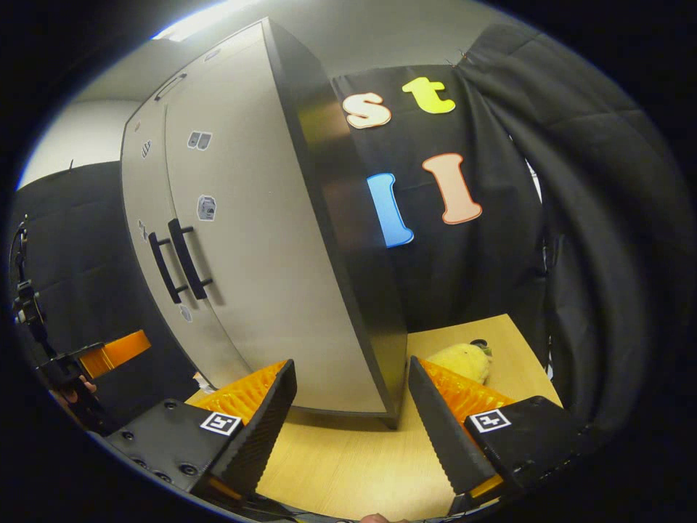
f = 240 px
Input: How far is it from the cabinet @ (x=247, y=240) over to pixel (x=324, y=187)? (Unit: cm)
Output: Approx. 12.5 centimetres.
Input: What depth does the camera see pixel (x=316, y=277) at? (Unit: cm)
Output: Approx. 27.4 centimetres.
Input: How far does the cabinet @ (x=247, y=240) lie from the point of view of this shot? (Unit: cm)
Output: Approx. 28.2 centimetres.
Input: From where this photo was taken, how far away is pixel (x=289, y=330)? (Unit: cm)
Output: Approx. 31.4 centimetres.
